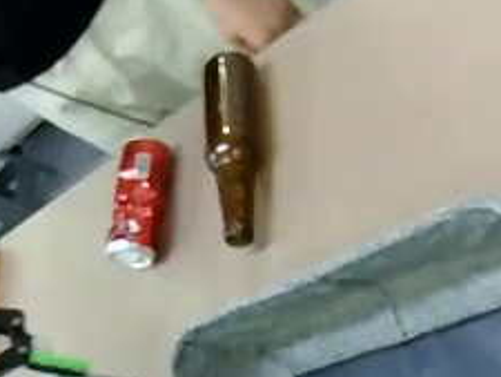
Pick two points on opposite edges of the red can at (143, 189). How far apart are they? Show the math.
Actual size ≈ 13.0 cm
Edges: (133, 266), (150, 140)
Size in the image = √((150 − 133)² + (266 − 140)²) = 127 px
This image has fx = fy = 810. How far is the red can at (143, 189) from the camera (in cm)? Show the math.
Distance from the camera = focal length × actual size / size in the image = 810 × 13.0 / 127 = 82.9 cm
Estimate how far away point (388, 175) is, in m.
0.601
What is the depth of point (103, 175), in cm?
96.0
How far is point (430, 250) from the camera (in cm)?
45.2
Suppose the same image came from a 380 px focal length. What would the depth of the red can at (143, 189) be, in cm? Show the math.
Distance from the camera = focal length × actual size / size in the image = 380 × 13.0 / 127 = 38.9 cm
